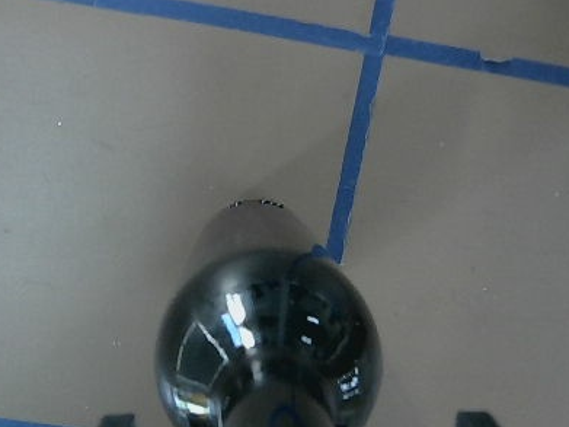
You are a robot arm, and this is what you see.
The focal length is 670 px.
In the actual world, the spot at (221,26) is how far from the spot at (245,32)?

Around 1.2 cm, point to point.

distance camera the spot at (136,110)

Depth: 34.2 cm.

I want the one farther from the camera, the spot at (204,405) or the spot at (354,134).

The farther one is the spot at (354,134).

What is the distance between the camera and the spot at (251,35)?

The depth is 33.9 cm.

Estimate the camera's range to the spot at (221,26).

Somewhere near 33.7 cm.

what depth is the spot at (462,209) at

Looks like 36.6 cm.

